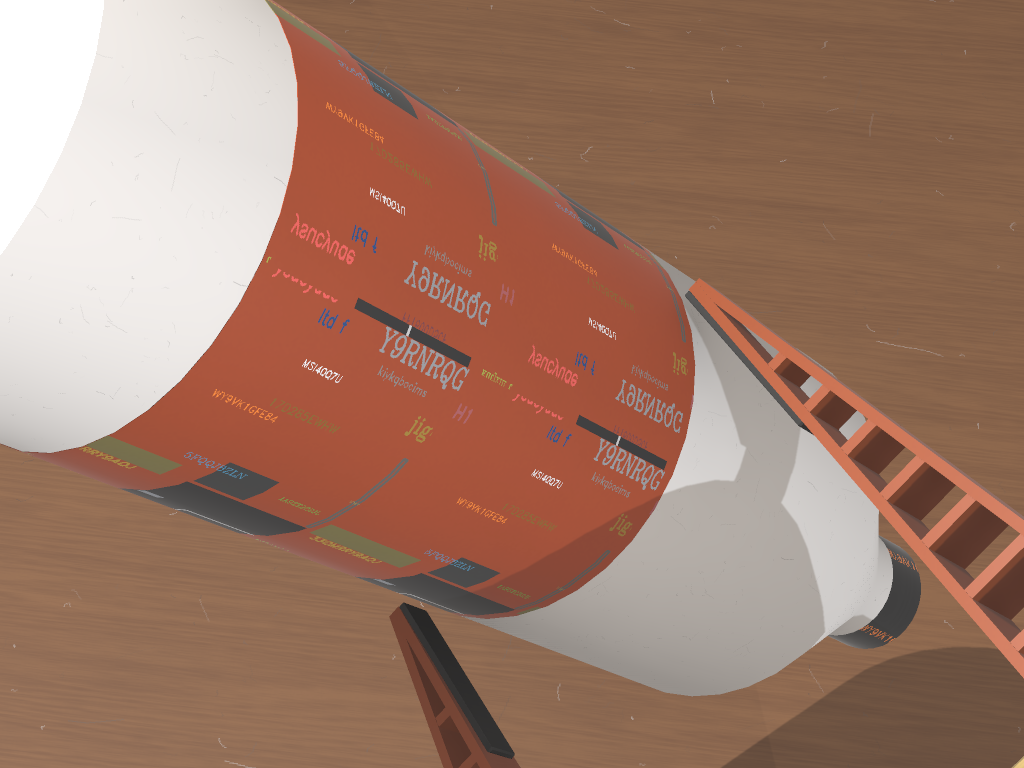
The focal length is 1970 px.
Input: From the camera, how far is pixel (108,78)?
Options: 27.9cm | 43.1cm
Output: 27.9cm
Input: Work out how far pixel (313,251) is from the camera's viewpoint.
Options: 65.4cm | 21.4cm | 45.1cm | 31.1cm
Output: 31.1cm
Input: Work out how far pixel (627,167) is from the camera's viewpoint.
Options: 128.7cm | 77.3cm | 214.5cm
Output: 77.3cm
